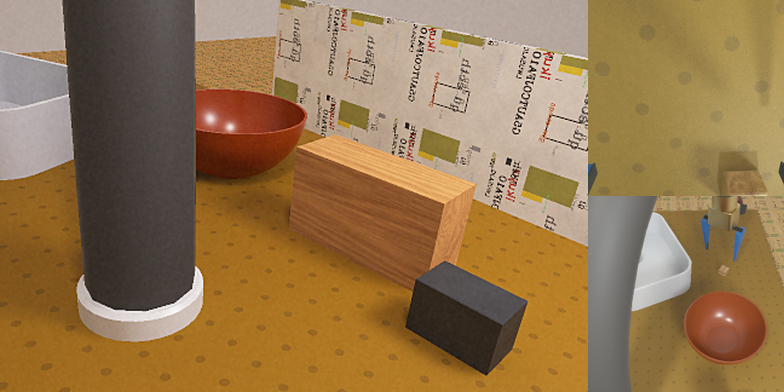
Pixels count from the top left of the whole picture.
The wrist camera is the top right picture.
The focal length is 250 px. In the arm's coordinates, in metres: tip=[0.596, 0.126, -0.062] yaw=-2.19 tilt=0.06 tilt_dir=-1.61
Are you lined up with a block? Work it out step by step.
Block: at (743, 183)
Where the gripper would land: (686, 137)
Offset right in the image ≈ 0.030 m
Offset up in the image ≈ -0.024 m
Image right, in the arm's axes = (cos(yaw), sin(yaw)) = (cos(-2.19), sin(-2.19)) = (-0.580, -0.814)
Image up, in the arm's axes = (-sin(yaw), cos(yaw)) = (0.814, -0.580)
Move = offset right × image right + offset up × image up = 0.030 × (-0.580, -0.814) + (-0.024) × (0.814, -0.580) = (-0.037, -0.010) m
Goal = tip + move = (0.596, 0.126) + (-0.037, -0.010) = (0.559, 0.116) m
Distance to move = √((-0.037)² + (-0.010)²) = 0.038 m
Lined up (within 0.02 m)? 0.038 ≥ 0.02, so no
